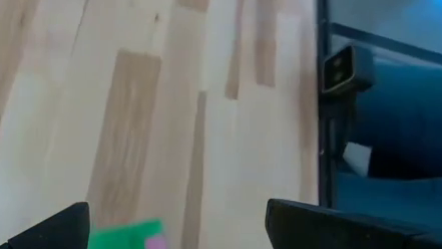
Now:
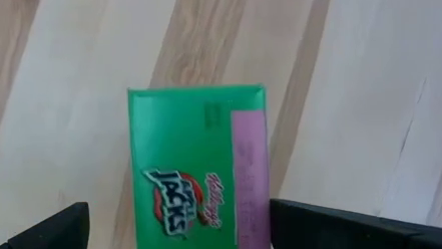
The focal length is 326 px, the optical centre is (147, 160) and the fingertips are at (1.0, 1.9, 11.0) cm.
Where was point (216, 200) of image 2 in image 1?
out of view
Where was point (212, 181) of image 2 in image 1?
out of view
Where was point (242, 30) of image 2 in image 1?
[148, 161]
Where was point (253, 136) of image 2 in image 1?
out of view
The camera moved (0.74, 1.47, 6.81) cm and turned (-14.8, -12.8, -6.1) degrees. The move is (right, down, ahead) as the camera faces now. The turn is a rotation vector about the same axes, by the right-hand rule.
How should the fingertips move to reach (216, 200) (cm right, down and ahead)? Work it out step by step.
Match in image 1: out of view, so can't triangulate
Depth ≈ 9.6 cm
Right of the camera = (x − centre x) × depth / focal length = (216 − 147) × 9.6 / 326 = 2.0 cm
Down from the camera = (y − centre y) × depth / focal length = (200 − 160) × 9.6 / 326 = 1.2 cm
From the fingertips = (right, down, depth) − fingertips = (2.0, 1.2, 9.6) − (1.0, 1.9, 11.0) = (1.0, -0.7, -1.4) cm
Would the fingertips close on that exact spot? maybe
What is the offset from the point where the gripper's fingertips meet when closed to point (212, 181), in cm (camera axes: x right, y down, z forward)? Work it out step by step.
Match in image 1: out of view, so can't triangulate
Depth ≈ 9.6 cm
Right of the camera = (x − centre x) × depth / focal length = (212 − 147) × 9.6 / 326 = 1.9 cm
Down from the camera = (y − centre y) × depth / focal length = (181 − 160) × 9.6 / 326 = 0.6 cm
From the fingertips = (right, down, depth) − fingertips = (1.9, 0.6, 9.6) − (1.0, 1.9, 11.0) = (0.9, -1.3, -1.4) cm
Would the fingertips close on that exact spot? maybe
